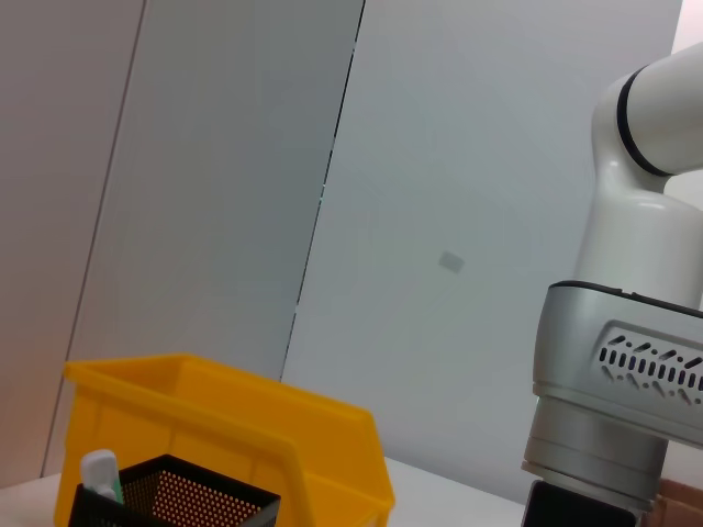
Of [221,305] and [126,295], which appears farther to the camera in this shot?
[221,305]

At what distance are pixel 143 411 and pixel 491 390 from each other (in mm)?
514

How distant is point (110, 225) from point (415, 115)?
0.46 meters

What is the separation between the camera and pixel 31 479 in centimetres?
55.0

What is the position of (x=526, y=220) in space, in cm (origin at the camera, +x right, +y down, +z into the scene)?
(22.8, -5.9, 83.8)

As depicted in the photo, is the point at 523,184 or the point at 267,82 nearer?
the point at 267,82

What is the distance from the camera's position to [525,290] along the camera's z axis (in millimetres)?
835

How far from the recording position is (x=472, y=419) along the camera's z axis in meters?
0.85

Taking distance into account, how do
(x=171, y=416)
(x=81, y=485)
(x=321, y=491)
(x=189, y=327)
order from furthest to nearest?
(x=189, y=327) → (x=321, y=491) → (x=171, y=416) → (x=81, y=485)

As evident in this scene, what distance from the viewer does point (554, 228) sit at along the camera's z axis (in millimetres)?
827

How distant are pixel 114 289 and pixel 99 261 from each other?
0.03 meters

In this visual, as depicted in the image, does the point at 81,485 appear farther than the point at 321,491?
No

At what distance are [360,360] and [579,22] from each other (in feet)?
1.66

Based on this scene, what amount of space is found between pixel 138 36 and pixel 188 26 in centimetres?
6.6

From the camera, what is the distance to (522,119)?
84.3 cm

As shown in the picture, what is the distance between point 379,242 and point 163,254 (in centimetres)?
33.6

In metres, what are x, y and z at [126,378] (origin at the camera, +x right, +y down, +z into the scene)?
(-0.166, 0.085, 0.514)

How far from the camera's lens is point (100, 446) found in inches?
17.99

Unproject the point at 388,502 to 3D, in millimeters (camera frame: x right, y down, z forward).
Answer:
(34, 179, 511)

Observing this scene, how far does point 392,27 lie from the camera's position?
2.954 feet

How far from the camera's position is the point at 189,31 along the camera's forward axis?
0.61 meters

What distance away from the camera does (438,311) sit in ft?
2.85

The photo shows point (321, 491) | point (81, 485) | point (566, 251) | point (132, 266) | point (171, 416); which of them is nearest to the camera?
point (81, 485)
